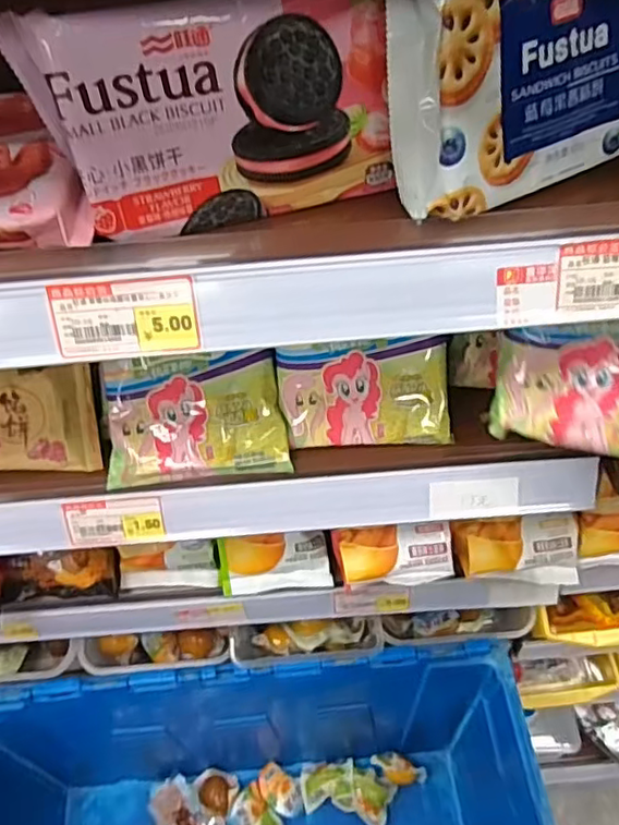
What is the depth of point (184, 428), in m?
0.46
